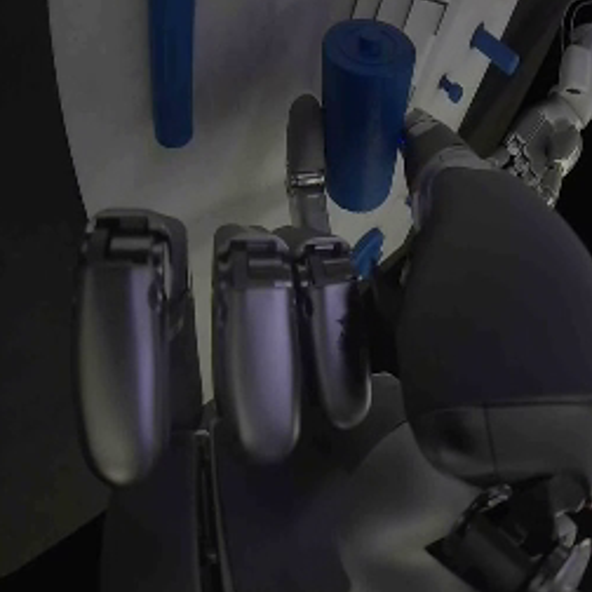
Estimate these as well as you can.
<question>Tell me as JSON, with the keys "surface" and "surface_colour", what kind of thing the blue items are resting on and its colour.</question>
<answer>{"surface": "table-like surface", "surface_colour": "white"}</answer>
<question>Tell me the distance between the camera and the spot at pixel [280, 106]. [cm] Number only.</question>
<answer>14.2</answer>
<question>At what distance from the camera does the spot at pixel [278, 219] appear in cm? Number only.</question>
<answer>20.2</answer>
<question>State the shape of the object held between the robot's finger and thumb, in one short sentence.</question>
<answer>It is a cylinder with a small round knob on its end.</answer>
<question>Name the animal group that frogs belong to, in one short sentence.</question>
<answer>Frogs are amphibians.</answer>
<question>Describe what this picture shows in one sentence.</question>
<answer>A dark metallic robot hand pinches an object above a pale surface with several other items on it, while part of another robotic hand or arm is visible at the right.</answer>
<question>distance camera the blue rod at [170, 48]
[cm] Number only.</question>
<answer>8.0</answer>
